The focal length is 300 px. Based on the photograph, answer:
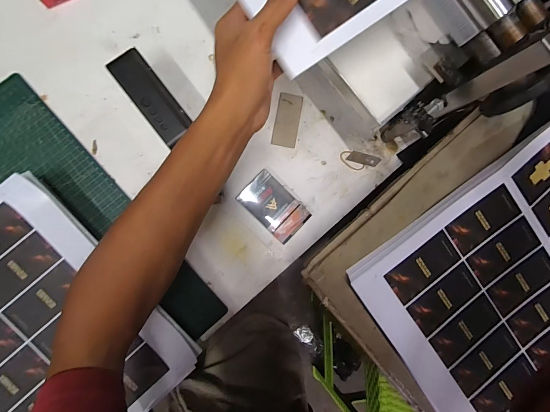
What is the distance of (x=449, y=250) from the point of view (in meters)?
0.37

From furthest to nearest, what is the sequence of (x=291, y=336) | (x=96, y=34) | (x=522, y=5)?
1. (x=291, y=336)
2. (x=96, y=34)
3. (x=522, y=5)

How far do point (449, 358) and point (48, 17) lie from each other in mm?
691

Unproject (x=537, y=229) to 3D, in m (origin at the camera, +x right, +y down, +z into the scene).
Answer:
(0.333, 0.029, 0.380)

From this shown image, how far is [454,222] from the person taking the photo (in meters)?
0.37

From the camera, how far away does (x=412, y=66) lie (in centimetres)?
35.8

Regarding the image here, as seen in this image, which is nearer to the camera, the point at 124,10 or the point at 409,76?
the point at 409,76

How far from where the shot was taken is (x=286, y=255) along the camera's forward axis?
0.45m

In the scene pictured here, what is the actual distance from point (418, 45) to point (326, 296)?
0.32m

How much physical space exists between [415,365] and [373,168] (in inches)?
10.86

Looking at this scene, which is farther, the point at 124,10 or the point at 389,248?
the point at 124,10

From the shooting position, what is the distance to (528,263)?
0.38 m

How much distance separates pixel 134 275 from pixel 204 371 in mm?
389

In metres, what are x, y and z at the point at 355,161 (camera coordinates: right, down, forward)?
(0.124, -0.070, 0.465)

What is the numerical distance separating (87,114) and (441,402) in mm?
606

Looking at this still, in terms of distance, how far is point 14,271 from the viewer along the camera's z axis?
1.199 ft

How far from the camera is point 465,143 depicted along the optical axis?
0.40 metres

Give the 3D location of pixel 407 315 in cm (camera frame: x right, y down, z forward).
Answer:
(15.9, 13.2, 36.0)

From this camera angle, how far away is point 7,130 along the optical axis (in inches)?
16.08

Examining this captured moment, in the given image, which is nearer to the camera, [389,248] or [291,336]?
[389,248]

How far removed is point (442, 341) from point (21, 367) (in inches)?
20.31

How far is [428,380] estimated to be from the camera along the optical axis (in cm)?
36.8

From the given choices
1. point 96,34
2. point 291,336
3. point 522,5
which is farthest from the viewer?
point 291,336
